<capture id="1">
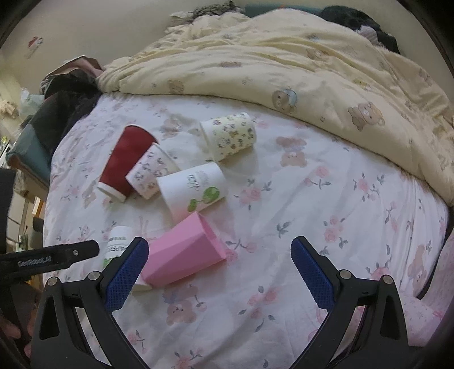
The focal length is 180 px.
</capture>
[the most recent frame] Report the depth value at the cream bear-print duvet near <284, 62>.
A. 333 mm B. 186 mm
A.
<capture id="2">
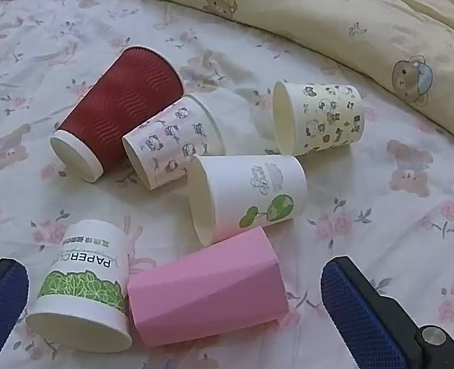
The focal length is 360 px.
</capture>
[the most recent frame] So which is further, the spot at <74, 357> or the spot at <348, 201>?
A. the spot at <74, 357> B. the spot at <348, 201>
B.
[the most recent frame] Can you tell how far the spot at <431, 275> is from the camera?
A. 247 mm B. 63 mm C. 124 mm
A.
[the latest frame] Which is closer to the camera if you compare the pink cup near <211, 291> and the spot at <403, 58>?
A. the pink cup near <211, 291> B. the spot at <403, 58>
A.
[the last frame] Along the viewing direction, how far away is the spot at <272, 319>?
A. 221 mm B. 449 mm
A.
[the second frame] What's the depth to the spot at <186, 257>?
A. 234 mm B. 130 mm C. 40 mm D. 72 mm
A.
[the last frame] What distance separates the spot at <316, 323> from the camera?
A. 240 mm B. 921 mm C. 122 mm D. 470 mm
A.
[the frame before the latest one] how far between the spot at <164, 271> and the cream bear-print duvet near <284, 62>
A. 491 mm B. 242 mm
A.
